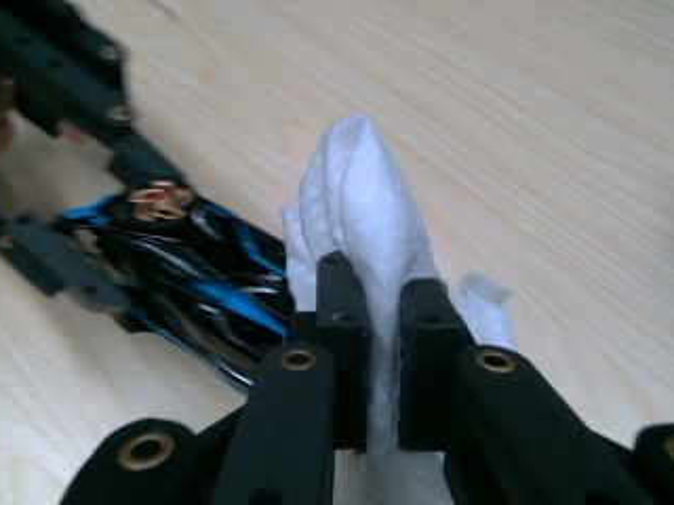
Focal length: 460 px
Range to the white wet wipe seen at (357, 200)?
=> 0.094 m.
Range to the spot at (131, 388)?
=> 0.168 m.
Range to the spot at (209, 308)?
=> 0.131 m.
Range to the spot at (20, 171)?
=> 0.223 m.
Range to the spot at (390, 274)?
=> 0.091 m.
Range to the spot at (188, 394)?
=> 0.168 m.
